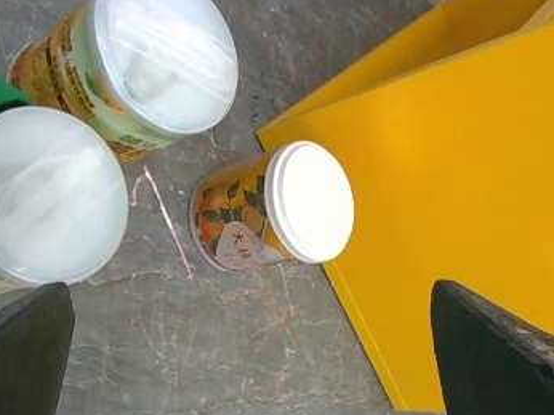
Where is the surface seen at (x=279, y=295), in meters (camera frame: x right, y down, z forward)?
(0.001, 0.058, 0.410)

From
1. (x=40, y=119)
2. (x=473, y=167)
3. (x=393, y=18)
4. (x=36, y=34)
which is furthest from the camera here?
(x=393, y=18)

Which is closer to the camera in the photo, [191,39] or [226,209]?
[191,39]

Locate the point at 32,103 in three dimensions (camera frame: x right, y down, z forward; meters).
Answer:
(-0.102, -0.044, 0.259)

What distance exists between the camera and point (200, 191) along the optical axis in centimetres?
36.6

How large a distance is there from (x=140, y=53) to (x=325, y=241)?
0.142 m

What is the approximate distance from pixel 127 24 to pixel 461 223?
0.727 feet

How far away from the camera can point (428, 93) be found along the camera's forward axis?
342mm

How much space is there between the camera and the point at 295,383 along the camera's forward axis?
0.406m

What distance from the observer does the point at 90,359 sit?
30.3 cm

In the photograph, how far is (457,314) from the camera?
0.421 feet

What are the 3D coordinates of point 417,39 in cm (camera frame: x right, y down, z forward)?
(13.0, -15.6, 58.7)

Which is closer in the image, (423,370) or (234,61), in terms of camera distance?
(234,61)

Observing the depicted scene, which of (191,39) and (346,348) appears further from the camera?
(346,348)

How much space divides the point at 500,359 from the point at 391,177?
0.280m

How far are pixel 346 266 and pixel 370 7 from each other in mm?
262

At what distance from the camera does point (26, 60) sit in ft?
0.934

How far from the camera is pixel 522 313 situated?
374 mm

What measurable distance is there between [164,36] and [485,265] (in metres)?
0.229

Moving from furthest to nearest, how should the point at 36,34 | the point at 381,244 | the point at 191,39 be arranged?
the point at 381,244 > the point at 36,34 > the point at 191,39

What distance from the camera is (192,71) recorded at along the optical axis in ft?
0.893

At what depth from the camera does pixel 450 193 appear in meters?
0.363

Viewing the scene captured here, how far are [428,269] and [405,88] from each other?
0.388 feet
